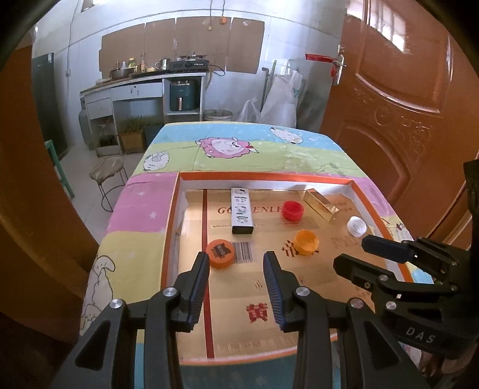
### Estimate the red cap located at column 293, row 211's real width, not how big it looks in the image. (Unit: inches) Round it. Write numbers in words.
One inch

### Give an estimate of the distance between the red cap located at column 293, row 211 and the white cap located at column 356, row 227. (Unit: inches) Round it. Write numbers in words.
Four inches

